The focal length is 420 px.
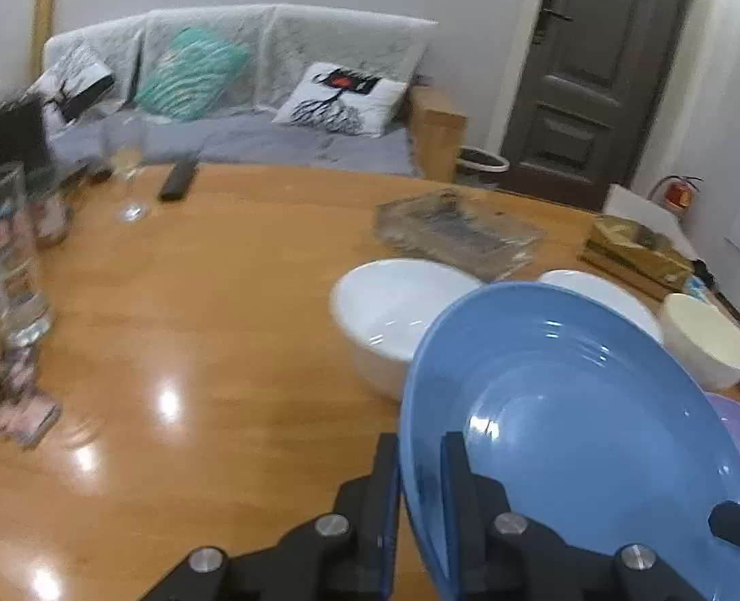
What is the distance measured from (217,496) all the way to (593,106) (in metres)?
2.325

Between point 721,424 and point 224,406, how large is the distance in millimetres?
303

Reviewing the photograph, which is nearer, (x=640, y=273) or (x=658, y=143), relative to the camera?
(x=640, y=273)

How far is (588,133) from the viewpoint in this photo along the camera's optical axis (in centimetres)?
189.0

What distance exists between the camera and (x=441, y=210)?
526 mm

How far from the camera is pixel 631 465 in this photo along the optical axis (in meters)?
0.151

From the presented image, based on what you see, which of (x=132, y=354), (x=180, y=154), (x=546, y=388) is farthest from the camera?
(x=180, y=154)

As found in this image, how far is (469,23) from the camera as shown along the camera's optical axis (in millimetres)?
1447

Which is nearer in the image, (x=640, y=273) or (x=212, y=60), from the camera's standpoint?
(x=640, y=273)

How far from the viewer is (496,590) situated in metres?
0.058

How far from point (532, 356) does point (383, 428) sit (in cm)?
12.5

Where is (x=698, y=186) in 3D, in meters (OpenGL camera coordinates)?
(1.661, 0.644, -1.592)

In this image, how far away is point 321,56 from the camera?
1429mm

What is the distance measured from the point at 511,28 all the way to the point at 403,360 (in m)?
1.820

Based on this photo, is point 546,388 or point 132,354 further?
point 132,354

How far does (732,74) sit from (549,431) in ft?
7.785

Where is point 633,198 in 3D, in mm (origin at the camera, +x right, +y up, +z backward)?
(338, 143, -454)

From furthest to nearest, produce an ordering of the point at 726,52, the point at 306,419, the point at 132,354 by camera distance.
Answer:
the point at 726,52 → the point at 132,354 → the point at 306,419

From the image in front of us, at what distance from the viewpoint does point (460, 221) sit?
0.527m

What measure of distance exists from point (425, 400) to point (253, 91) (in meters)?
1.683

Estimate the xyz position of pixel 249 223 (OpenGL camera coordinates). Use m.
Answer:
(-0.145, 0.093, -0.480)

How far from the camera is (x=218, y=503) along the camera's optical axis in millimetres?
204

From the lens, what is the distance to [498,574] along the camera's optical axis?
0.061 meters
